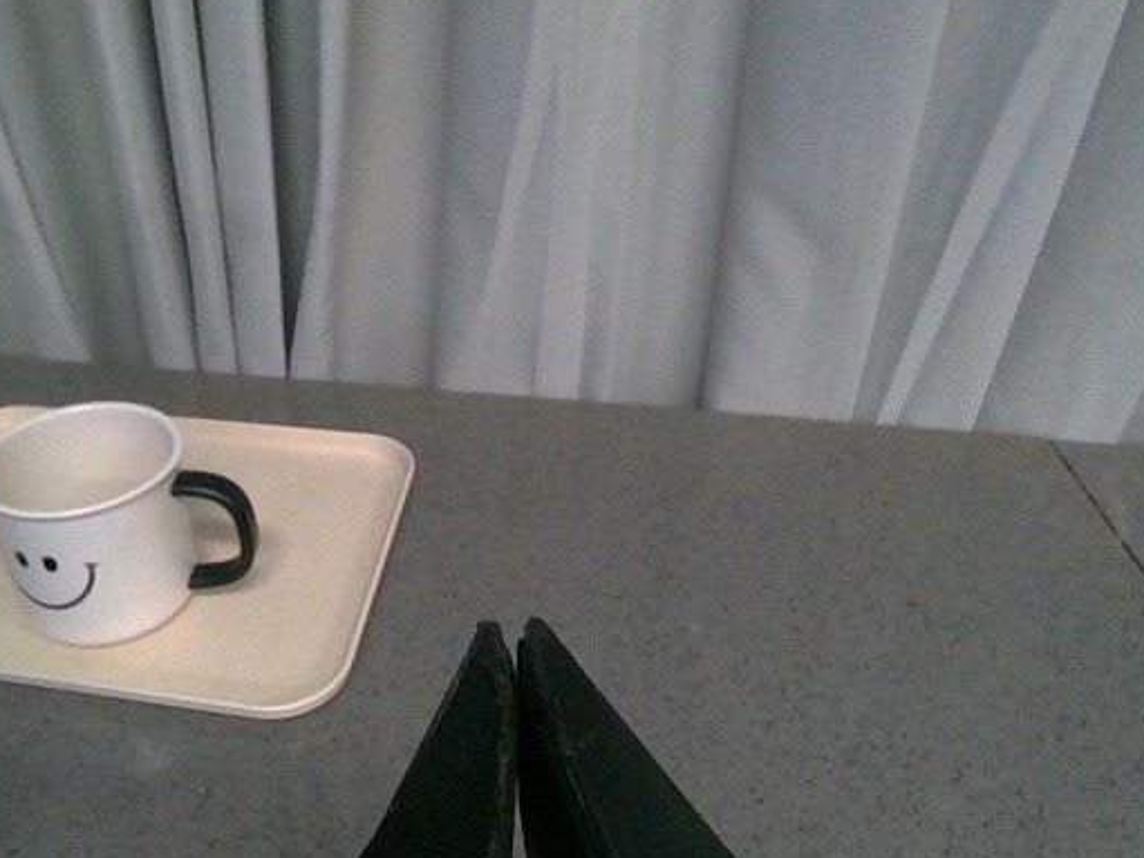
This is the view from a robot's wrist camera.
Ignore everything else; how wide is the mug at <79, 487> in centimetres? 9.6 cm
